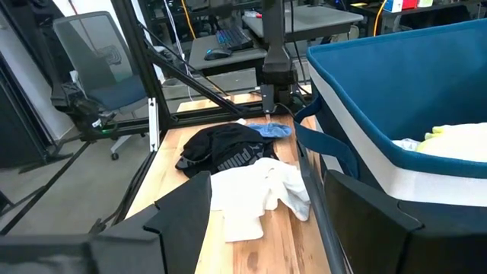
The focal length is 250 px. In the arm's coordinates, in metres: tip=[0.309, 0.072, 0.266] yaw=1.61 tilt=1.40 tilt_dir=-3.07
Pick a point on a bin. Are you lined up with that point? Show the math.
Bin: pixel (396, 84)
Going straight down, the gripper lands: below the image
Error right in the image ≈ 0.211 m
Error up in the image ≈ 0.300 m
Image right, in the arm's axes = (cos(yaw), sin(yaw)) = (cos(1.61), sin(1.61)) = (-0.039, 0.999)
Image up, in the arm's axes = (-sin(yaw), cos(yaw)) = (-0.999, -0.039)
Move = error right × image right + error up × image up = 0.211 × (-0.039, 0.999) + 0.300 × (-0.999, -0.039) = (-0.308, 0.199) m
Target = tip + move = (0.309, 0.072) + (-0.308, 0.199) = (0.001, 0.271) m
Length of the move = √((-0.308)² + 0.199²) = 0.367 m
Lined up (within 0.02 m)? 0.367 ≥ 0.02, so no
